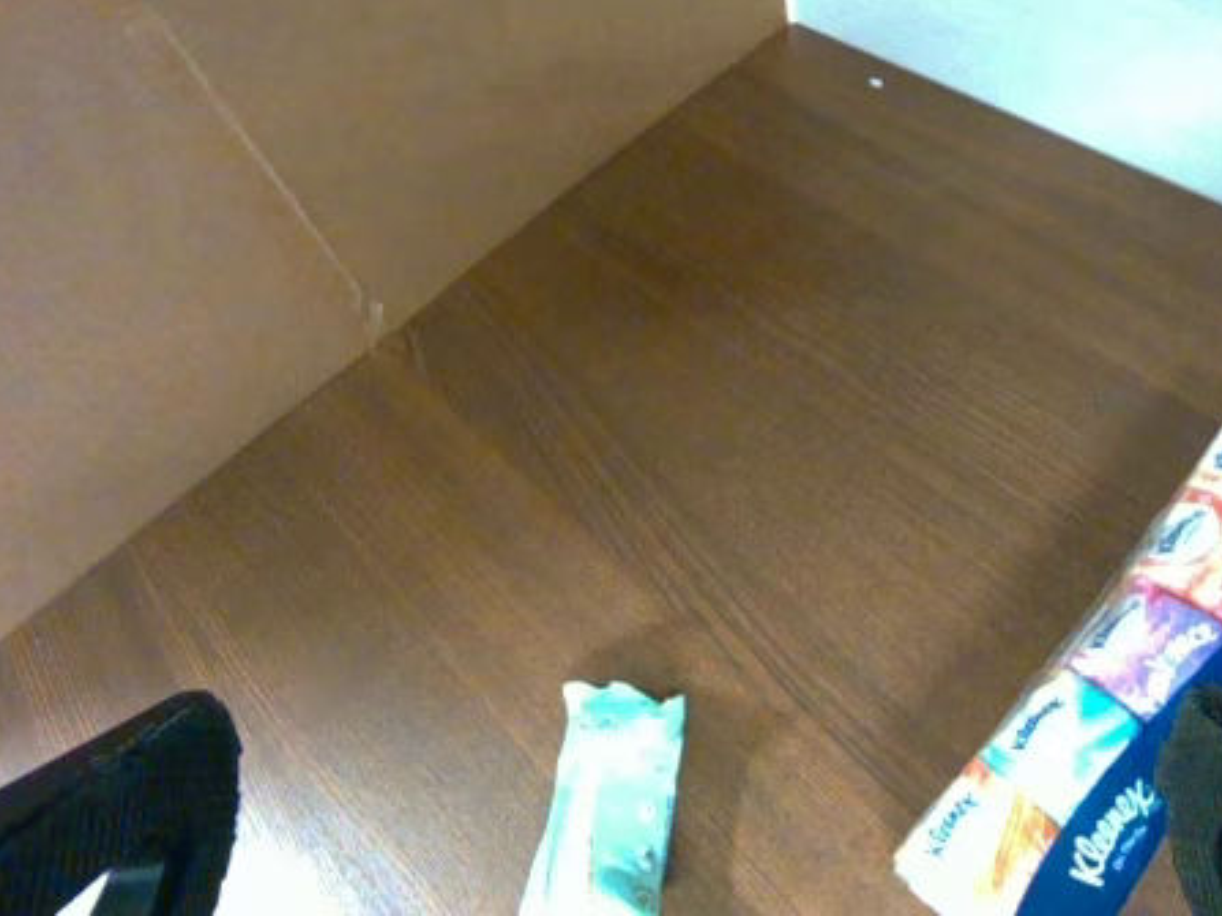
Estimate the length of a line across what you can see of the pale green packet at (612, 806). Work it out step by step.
True size: about 5.3 cm
Opposite edges: (554, 796), (669, 816)
Apparent size = sqrt((669 - 554)^2 + (816 - 796)^2) = 117 px
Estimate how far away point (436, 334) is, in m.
0.604
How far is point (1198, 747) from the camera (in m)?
0.084
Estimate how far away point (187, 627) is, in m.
0.510
